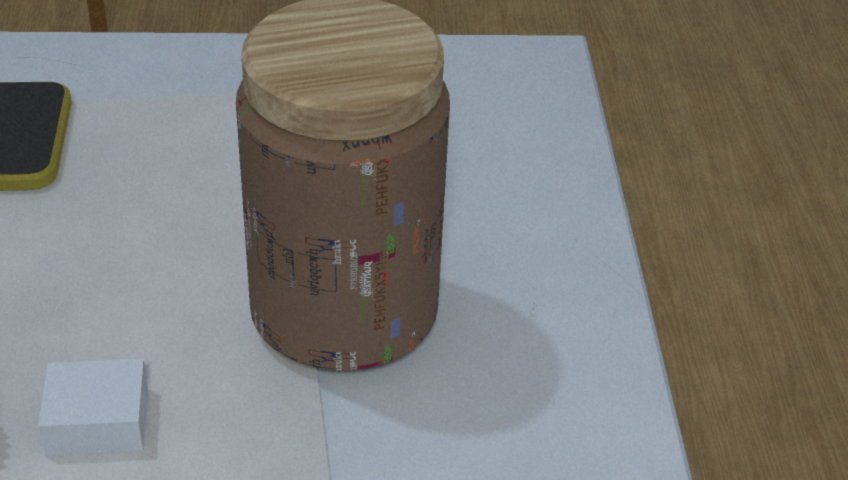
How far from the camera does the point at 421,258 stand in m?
0.46

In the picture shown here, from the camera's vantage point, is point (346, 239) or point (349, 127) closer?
point (349, 127)

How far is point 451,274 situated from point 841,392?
1.35 meters

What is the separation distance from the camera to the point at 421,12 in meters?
2.41

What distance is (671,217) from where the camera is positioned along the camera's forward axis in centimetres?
200.4

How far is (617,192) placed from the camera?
1.858 ft

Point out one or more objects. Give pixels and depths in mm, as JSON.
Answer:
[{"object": "jar", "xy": [343, 180], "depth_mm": 417}]

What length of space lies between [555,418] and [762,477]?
1246 millimetres

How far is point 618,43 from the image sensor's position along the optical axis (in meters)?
2.35

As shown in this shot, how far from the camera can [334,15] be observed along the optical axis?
43.8cm

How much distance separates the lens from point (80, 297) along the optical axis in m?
0.51

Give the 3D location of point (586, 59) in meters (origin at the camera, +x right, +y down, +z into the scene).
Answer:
(0.077, -0.086, 0.641)

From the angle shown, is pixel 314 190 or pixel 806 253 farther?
pixel 806 253

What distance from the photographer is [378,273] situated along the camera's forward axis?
17.56 inches

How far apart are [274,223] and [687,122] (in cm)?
182.1

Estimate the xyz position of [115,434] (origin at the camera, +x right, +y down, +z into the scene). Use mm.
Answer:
(-102, 64, 444)

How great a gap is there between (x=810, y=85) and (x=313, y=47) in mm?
1988
